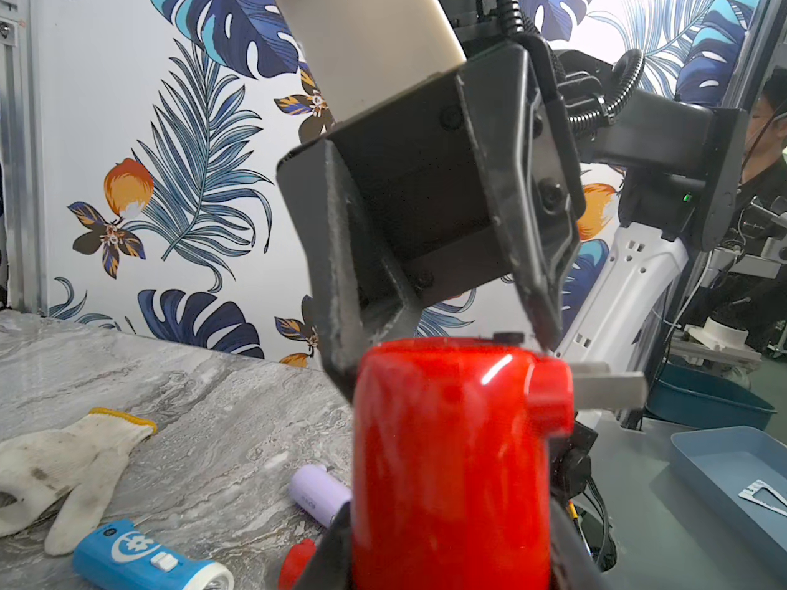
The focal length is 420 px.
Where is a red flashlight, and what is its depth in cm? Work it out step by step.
Position in the image: (448, 443)
Endpoints: (351, 509), (549, 516)
Size in pixels = √((549 − 351)² + (516 − 509)²) = 198 px
Physical size ≈ 3.3 cm
Distance from the camera = focal length × physical size ÷ size in pixels = 420 × 3.3 ÷ 198 = 7.0 cm
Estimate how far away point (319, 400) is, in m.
0.593
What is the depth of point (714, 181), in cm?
36.9
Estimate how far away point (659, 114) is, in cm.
30.1
